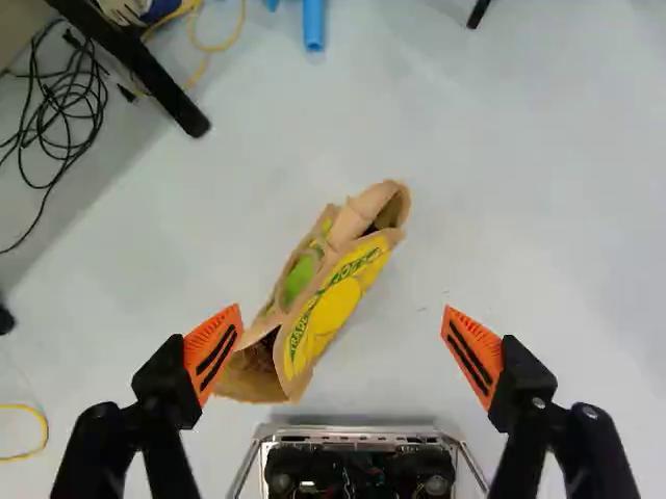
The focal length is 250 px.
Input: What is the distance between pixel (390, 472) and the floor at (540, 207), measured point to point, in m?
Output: It comes to 0.830 m.
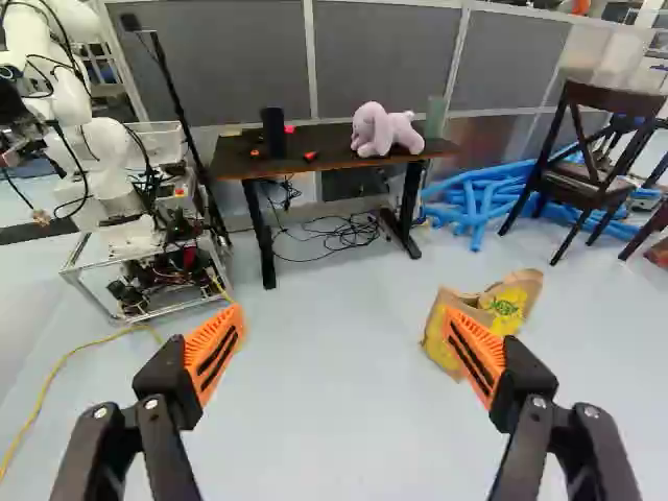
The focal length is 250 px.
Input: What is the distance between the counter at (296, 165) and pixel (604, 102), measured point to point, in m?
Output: It comes to 1.334 m.
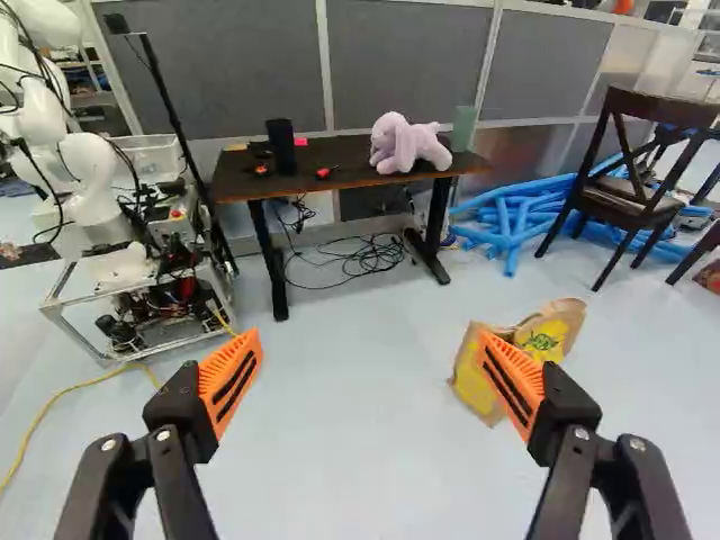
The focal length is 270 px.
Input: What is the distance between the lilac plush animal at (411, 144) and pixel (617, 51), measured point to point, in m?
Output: It comes to 1.762 m.
